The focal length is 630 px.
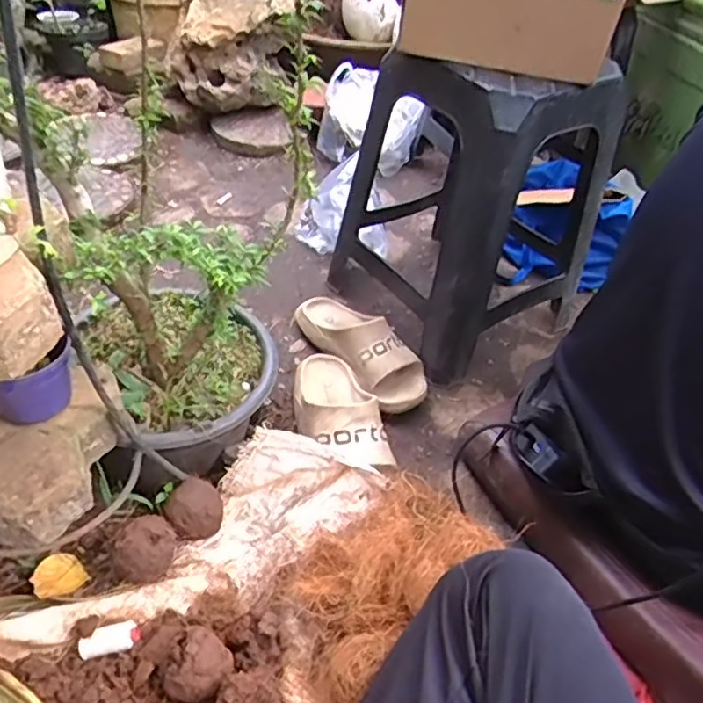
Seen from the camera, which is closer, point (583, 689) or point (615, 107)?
point (583, 689)

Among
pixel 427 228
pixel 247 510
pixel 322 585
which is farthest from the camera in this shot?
pixel 427 228

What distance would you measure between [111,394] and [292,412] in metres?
0.311

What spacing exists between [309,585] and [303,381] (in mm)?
383

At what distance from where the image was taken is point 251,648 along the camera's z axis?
0.628 m

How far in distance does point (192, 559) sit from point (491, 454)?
15.69 inches

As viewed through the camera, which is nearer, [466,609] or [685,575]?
[466,609]

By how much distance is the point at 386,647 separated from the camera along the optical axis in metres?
0.586

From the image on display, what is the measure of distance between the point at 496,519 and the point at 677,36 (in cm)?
110.3

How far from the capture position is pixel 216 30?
5.233ft

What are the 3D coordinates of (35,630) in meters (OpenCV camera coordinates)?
(-0.319, 0.282, 0.636)

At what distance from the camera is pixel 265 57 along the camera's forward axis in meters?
1.618

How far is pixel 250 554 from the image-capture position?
0.728 metres

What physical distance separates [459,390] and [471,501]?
0.743 ft

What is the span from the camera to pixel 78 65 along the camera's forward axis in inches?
79.42

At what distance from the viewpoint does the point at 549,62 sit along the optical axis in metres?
0.840

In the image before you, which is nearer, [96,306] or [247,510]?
[247,510]

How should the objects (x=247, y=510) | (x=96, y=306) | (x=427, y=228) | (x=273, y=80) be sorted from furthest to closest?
(x=273, y=80)
(x=427, y=228)
(x=96, y=306)
(x=247, y=510)

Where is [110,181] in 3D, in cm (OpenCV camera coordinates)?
(-52.8, -37.2, 137.7)

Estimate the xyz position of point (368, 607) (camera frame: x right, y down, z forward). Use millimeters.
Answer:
(16, 245, 602)

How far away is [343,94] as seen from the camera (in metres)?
1.661

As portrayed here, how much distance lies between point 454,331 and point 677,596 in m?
0.489

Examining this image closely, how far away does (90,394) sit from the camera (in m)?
0.674
